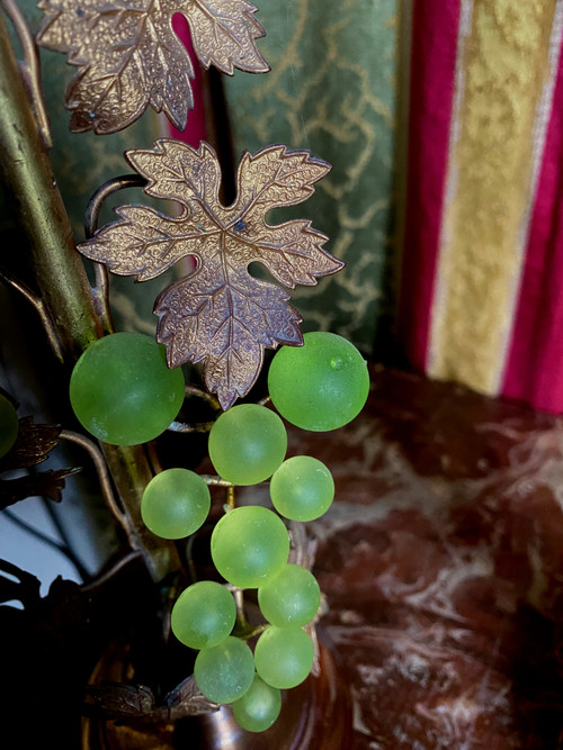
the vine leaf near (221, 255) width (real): 0.057 meters.
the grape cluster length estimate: 0.093 meters.
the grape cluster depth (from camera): 0.200 meters.
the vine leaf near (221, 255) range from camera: 0.191 meters.
